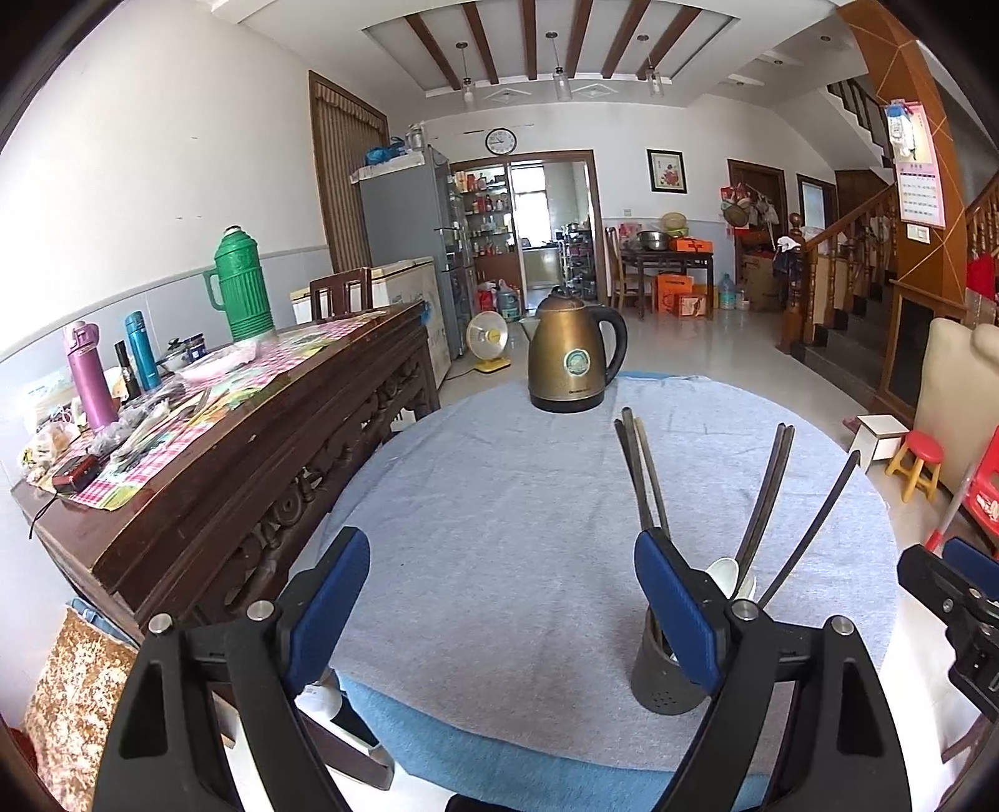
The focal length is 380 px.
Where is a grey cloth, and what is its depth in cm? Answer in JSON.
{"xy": [497, 616], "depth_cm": 35.6}
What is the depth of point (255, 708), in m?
0.044
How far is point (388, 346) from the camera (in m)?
0.810
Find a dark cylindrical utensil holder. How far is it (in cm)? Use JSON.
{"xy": [660, 686], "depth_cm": 21.2}
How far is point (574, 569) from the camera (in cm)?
39.9
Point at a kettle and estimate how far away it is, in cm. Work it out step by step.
Pixel: (570, 373)
Opposite edges: (545, 410), (586, 304)
Apparent size = √((586 - 545)² + (410 - 304)²) = 114 px
Real size ≈ 22.2 cm
Depth = focal length · real size / apparent size = 380 · 22.2 / 114 = 74.0 cm
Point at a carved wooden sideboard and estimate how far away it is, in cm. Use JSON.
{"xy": [210, 539], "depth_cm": 30.8}
